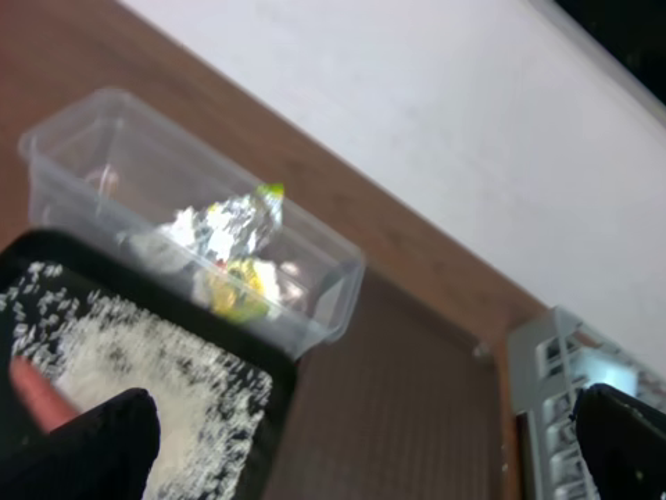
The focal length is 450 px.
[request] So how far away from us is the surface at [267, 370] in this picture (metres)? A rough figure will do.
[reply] 0.47 m
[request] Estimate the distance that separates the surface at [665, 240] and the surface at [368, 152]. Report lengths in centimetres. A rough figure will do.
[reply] 54 cm
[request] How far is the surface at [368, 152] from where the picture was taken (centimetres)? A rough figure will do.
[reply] 77 cm
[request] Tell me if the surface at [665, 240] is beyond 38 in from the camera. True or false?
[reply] false
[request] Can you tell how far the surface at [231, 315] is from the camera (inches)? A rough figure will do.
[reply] 17 in
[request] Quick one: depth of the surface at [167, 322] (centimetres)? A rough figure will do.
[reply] 45 cm
